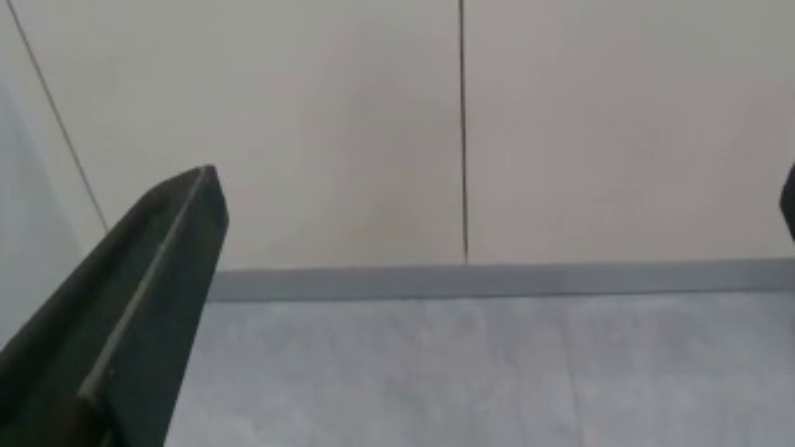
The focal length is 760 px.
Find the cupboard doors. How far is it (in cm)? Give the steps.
Location: (445, 3)
Endpoints: (24, 29), (459, 29)
Span in pixels = 459 − 24 = 435 px
Real span ≈ 39.4 cm
Distance from the camera = focal length × real span / span in pixels = 760 × 39.4 / 435 = 68.8 cm
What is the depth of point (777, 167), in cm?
81.8
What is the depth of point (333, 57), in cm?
71.3
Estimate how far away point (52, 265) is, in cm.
79.5
